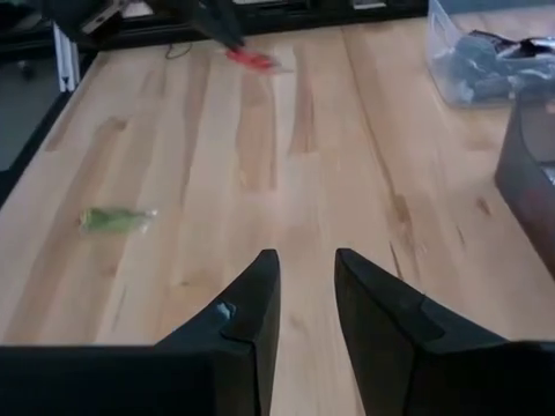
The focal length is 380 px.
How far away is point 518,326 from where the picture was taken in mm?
244

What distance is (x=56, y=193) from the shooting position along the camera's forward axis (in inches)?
14.79

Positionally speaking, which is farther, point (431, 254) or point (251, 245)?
point (251, 245)

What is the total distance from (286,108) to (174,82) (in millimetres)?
169

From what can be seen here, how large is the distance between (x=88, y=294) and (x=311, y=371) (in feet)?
0.597

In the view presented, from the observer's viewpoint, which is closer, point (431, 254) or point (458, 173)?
point (431, 254)

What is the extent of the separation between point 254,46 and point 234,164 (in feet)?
0.829

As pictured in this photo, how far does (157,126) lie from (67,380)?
0.431 m

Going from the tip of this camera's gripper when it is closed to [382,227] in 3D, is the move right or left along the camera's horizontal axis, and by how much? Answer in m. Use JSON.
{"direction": "right", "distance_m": 0.074}

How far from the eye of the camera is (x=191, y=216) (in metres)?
0.338

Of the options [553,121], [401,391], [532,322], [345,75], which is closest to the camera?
[401,391]

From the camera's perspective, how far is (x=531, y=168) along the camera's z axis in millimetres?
272

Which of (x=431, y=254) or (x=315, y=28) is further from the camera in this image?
(x=315, y=28)

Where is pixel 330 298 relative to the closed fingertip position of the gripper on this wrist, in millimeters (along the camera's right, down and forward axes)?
(26, 48, 163)

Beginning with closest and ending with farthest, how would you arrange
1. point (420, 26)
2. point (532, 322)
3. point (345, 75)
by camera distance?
1. point (532, 322)
2. point (345, 75)
3. point (420, 26)

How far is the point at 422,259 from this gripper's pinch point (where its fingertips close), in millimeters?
203

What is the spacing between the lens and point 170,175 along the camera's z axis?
377mm

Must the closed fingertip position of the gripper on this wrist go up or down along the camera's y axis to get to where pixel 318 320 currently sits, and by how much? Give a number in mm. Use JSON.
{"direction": "down", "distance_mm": 60}

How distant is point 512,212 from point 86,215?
37.3cm

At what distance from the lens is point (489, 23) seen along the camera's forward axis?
514mm

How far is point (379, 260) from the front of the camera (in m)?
0.288

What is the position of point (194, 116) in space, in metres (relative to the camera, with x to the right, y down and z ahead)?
(-0.097, -0.108, 0.442)

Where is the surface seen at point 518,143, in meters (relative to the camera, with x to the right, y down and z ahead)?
(0.183, -0.049, 0.282)

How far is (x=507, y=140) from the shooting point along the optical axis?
11.78 inches

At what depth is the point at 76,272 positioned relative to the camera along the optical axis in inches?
12.19

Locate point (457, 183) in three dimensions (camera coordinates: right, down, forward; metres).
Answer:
(0.159, -0.022, 0.331)

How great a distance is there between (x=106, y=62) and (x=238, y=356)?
0.618m
